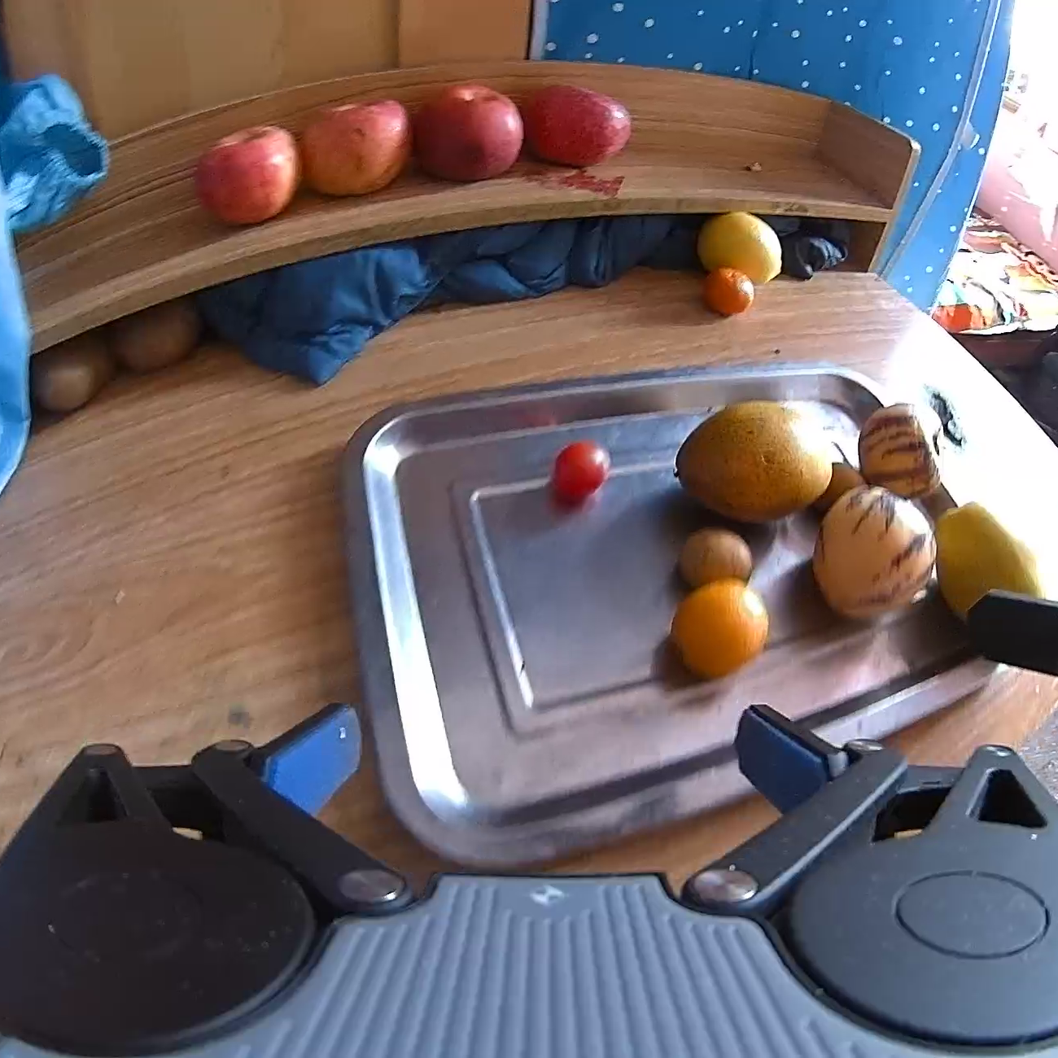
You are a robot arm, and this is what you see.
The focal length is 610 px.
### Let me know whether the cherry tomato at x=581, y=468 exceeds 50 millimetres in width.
no

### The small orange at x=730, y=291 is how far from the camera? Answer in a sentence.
The depth is 352 millimetres.

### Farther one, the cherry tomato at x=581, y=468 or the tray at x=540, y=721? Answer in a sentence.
I'd go with the cherry tomato.

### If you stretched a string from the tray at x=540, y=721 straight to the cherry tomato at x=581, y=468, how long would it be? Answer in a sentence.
I'd say 108 millimetres.

